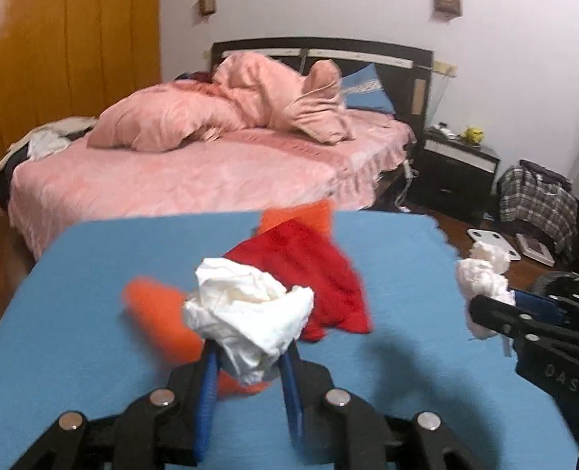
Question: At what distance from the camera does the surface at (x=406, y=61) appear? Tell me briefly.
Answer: Approximately 5.9 feet.

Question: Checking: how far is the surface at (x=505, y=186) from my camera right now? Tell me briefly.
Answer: It's about 5.3 feet away.

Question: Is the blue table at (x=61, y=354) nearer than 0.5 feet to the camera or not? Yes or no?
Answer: no

